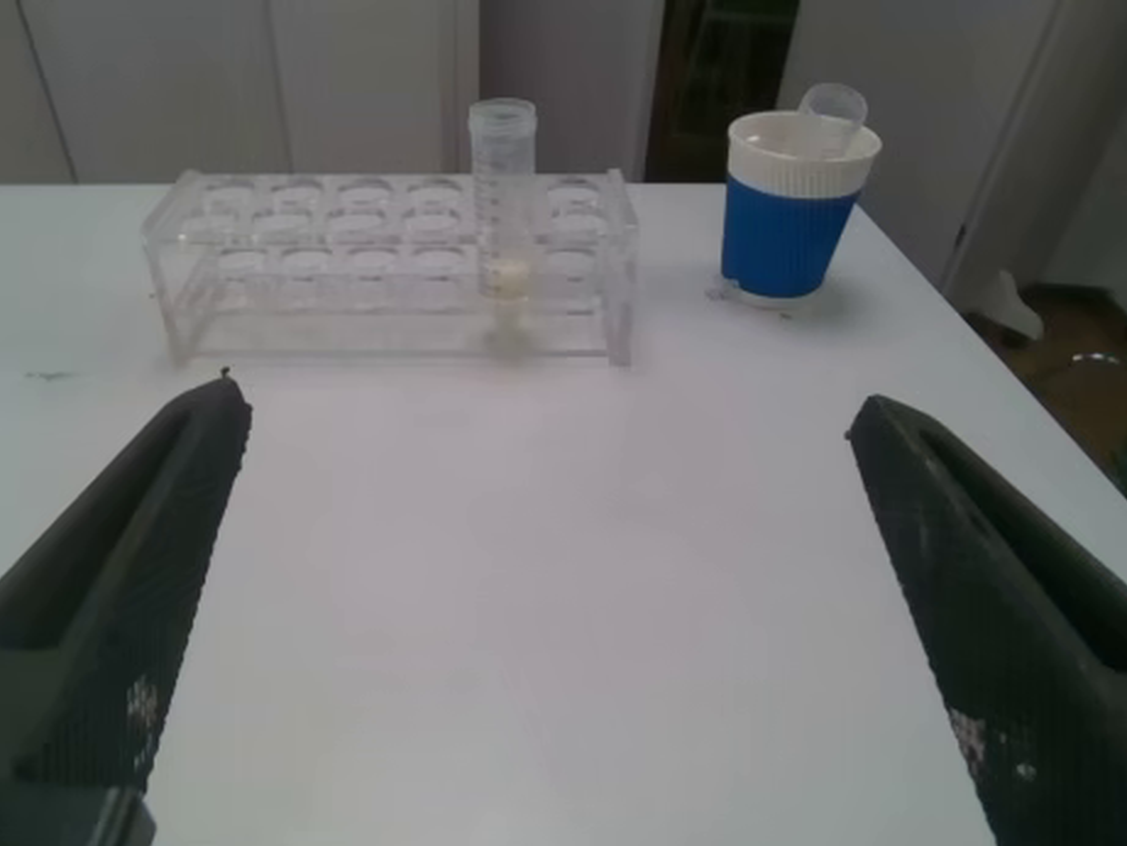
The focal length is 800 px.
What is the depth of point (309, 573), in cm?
30.3
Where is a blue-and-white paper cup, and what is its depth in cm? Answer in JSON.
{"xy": [790, 194], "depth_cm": 40.8}
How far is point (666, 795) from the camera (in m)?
0.235
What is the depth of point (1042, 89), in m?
1.355
